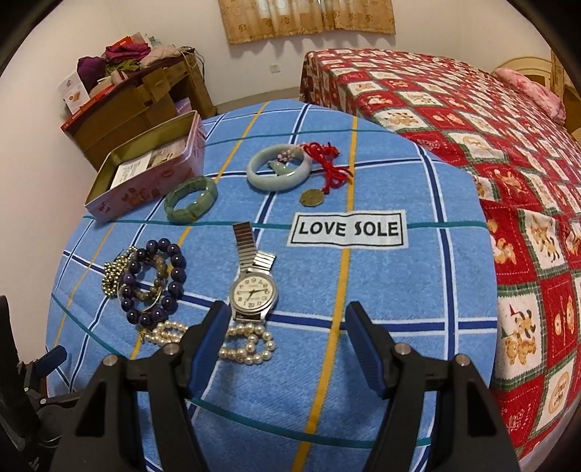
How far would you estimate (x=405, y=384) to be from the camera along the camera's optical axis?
0.053 meters

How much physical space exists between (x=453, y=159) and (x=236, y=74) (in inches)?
84.13

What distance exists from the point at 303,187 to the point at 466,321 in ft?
0.615

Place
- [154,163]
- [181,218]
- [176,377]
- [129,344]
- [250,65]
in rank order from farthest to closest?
1. [250,65]
2. [154,163]
3. [181,218]
4. [129,344]
5. [176,377]

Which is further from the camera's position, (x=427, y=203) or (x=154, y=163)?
(x=154, y=163)

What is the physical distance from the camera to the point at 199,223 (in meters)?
0.219

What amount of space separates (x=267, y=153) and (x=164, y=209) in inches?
5.71

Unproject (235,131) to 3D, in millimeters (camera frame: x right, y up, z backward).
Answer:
(-75, 181, -309)

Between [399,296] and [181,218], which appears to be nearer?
[399,296]

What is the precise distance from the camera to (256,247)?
18.8 centimetres

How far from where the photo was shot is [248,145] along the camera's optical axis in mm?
281

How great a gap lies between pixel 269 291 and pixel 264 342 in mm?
36

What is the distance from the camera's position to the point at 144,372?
61mm

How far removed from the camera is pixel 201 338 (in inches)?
3.17

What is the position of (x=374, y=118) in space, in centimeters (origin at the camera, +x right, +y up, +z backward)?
(16.3, 23.3, -32.7)

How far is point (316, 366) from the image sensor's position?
12.4cm

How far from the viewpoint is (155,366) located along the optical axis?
0.061 metres

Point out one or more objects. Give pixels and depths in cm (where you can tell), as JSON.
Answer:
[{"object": "red cord", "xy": [327, 167]}, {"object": "pale bangle", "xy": [279, 166]}, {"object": "gold chain", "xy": [114, 272]}, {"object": "green bracelet", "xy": [191, 199]}, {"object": "watch", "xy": [253, 291], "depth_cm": 15.4}, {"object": "pearl strand", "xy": [247, 345]}]
